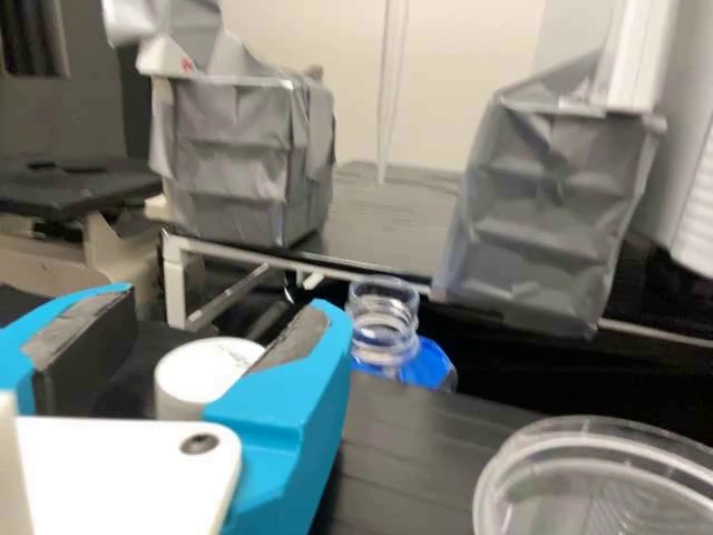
Q: What's the length of the vector from point 88,73 to point 437,479? [centimeters] Roughly is fine. Don't use digits.
A: One hundred seventeen centimetres.
Q: Calculate the distance from the bottle at 384,323 to point 241,187. [centimeters] Roughly is fine. Don't use digits.
A: Sixteen centimetres.
Q: Would you say point 437,479 or the bottle at 384,323 is farther from the camera?
A: The bottle at 384,323.
Q: Depth check: is point 241,187 in front of point 494,380 from the camera's point of view? Yes or no?
A: Yes.
Q: Report the depth difference of point 88,73 with respect to point 691,90. [centimeters] Roughly is fine. Don't use digits.
A: Seventy-nine centimetres.
Q: Report the depth value at point 234,104. [centimeters] Roughly is fine. Don't use digits.
A: Thirty-two centimetres.
Q: Depth estimate for point 365,157, please. [centimeters] Roughly is fine. Don't use digits.
A: Ninety-seven centimetres.
